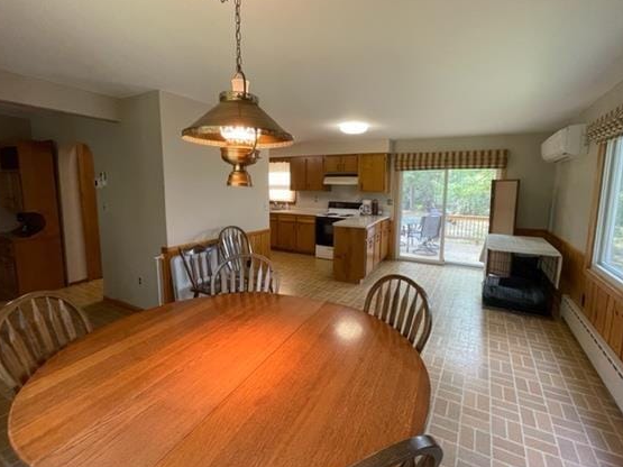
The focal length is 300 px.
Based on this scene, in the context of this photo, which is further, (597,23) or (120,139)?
(120,139)

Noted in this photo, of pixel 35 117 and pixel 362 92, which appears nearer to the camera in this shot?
pixel 362 92

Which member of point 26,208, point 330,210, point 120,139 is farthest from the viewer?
point 330,210

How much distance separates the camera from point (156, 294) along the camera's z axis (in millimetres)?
3248

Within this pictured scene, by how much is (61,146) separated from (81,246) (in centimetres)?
143

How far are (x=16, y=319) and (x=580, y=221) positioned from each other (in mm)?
6009

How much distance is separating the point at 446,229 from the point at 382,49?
424 centimetres

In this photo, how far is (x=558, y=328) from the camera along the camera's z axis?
3.06 meters

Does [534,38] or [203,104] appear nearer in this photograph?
[534,38]

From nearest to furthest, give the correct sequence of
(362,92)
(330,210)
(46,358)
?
(46,358)
(362,92)
(330,210)

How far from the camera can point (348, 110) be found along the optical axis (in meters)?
3.44

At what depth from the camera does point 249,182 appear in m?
1.45

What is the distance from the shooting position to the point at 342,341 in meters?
1.43

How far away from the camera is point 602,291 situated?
237 cm

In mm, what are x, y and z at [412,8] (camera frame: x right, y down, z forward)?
(514, -1140, 1450)

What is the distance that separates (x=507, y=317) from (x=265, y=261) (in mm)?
2920

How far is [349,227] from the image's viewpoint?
4422 millimetres

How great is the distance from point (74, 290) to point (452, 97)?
5.34 metres

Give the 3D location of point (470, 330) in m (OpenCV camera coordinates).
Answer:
(1.66, 1.01, 3.03)

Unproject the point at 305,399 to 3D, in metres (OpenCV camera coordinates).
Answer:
(-0.02, 0.58, 1.06)

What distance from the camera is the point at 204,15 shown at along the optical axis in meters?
1.57

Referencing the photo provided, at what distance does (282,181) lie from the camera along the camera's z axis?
7015 mm

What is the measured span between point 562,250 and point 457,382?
256 cm
